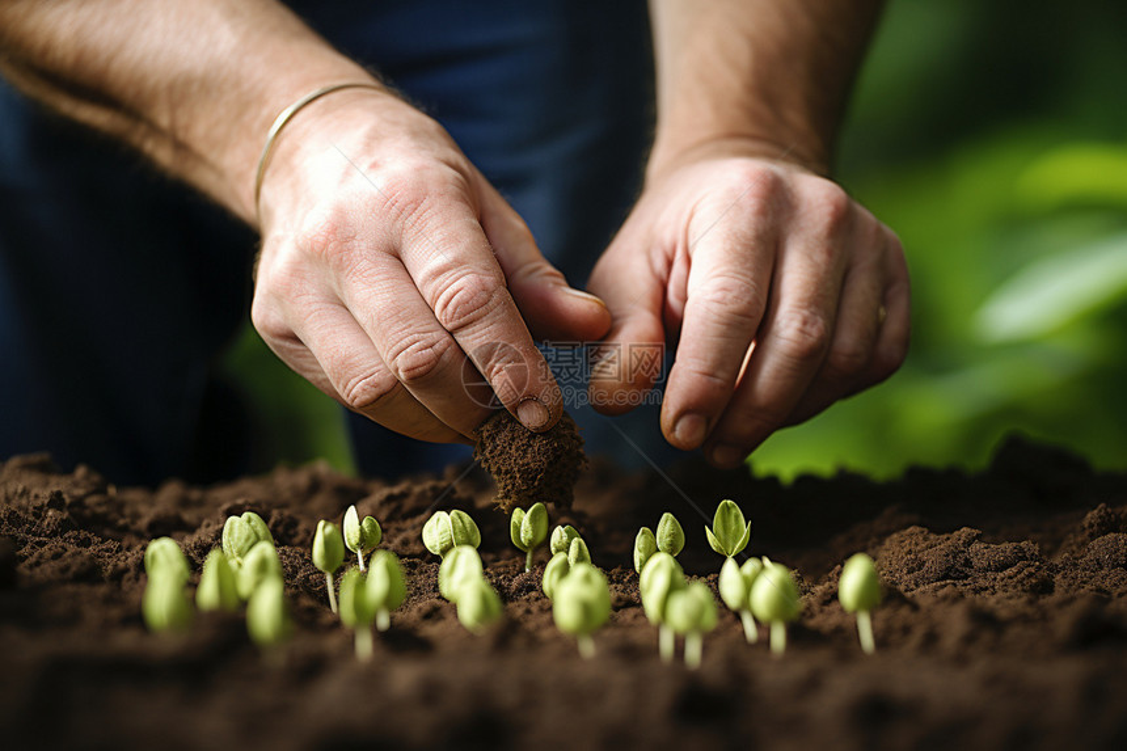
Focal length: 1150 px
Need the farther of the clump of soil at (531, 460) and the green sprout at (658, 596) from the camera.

clump of soil

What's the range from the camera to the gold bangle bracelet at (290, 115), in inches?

19.7

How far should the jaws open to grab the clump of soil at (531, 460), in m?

0.042

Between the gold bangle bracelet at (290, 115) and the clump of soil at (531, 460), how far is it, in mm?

187

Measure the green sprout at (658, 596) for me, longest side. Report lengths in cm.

3.4

